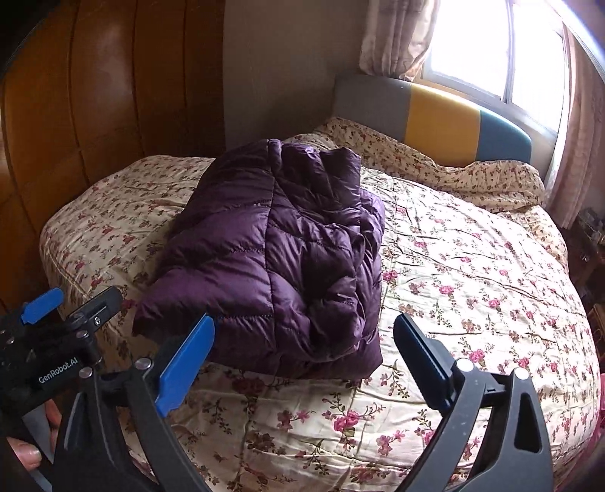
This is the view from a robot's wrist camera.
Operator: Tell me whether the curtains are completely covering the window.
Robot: No, the curtains are not completely covering the window.
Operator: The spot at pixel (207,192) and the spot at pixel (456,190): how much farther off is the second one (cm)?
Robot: ~63.7 cm
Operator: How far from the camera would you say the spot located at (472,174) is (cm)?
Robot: ~83.2 cm
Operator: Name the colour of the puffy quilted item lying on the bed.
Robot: Dark purple
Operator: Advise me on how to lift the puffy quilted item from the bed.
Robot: Grip a thick fold of the fabric gently and lift slowly so it doesn't snag or unfold.
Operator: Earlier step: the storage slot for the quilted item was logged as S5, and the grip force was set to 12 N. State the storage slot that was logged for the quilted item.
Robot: The storage slot logged for the quilted item was S5.
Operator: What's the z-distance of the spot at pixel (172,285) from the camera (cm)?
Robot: ~16.8 cm
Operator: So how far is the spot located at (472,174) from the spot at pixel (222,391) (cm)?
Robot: ~120.6 cm
